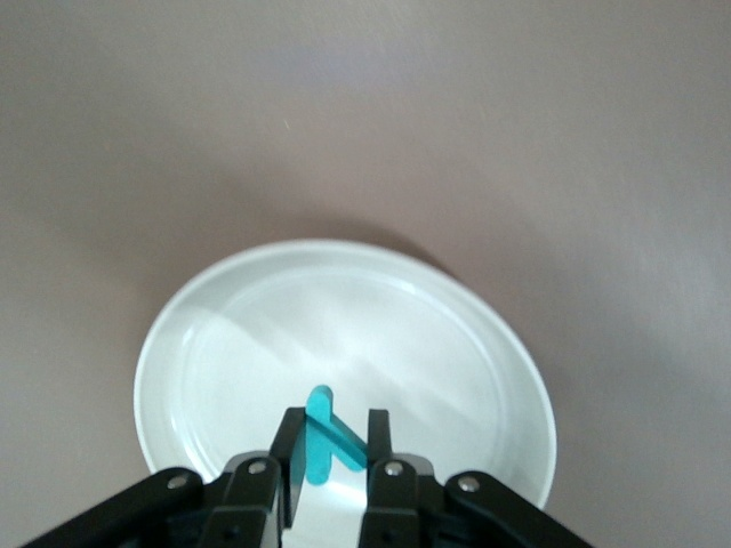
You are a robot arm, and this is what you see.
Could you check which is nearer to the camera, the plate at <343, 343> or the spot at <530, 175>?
It's the spot at <530, 175>.
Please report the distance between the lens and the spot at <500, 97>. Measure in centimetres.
Close to 17.3cm.
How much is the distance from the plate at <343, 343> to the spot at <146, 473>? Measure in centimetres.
The distance is about 15.7cm.
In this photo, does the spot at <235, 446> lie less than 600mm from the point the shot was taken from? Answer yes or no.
yes
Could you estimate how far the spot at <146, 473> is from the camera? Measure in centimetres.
Looks like 26.1cm.
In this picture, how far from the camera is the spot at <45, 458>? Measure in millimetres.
Approximately 270mm.
